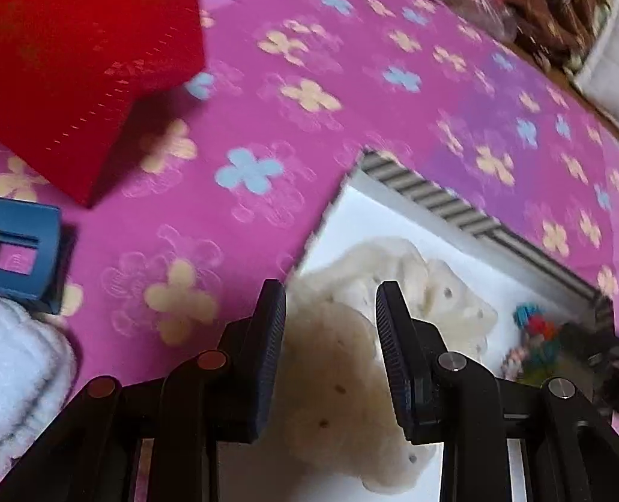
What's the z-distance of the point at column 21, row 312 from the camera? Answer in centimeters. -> I'd estimate 12.7 cm.
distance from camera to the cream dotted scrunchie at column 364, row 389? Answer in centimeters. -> I'd say 14.8 cm.
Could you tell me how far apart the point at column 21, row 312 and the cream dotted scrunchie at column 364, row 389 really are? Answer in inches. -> roughly 6.1 in
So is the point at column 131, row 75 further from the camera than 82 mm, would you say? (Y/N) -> Y.
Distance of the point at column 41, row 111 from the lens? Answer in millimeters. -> 106 mm from the camera.
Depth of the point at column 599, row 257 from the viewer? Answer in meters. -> Its depth is about 0.288 m.
